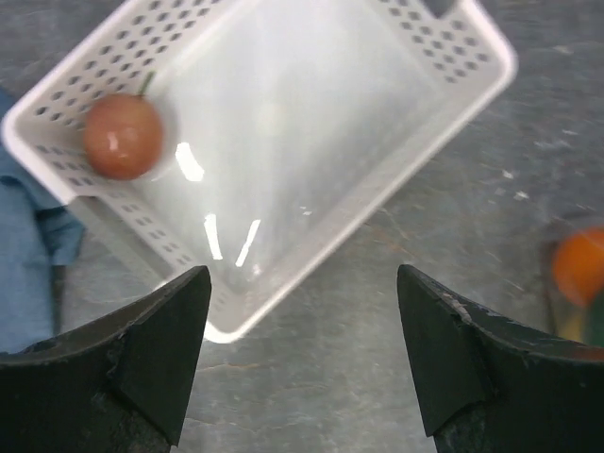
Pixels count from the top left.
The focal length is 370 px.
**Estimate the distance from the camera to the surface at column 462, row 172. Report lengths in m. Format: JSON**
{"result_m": 0.347}

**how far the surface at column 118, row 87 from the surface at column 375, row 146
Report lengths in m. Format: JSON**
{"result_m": 0.219}

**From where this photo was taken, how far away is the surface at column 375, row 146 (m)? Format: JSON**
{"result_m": 0.334}

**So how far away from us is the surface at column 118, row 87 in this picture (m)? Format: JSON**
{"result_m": 0.289}

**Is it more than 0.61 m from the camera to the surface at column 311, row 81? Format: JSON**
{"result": false}

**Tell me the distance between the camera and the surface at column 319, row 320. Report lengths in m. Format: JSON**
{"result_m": 0.345}

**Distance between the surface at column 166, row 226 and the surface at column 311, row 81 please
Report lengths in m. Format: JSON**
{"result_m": 0.180}

